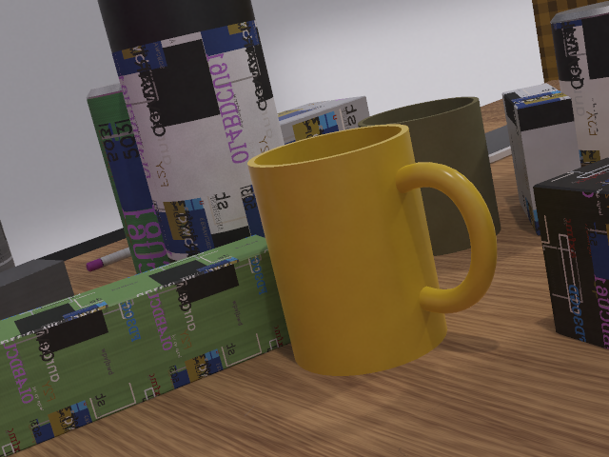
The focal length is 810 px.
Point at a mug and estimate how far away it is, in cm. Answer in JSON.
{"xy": [363, 248], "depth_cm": 32.4}
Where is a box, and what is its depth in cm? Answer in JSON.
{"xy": [540, 139], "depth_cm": 44.6}
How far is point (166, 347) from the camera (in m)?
0.36
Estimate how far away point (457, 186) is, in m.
0.31
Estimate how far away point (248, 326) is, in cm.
37.7
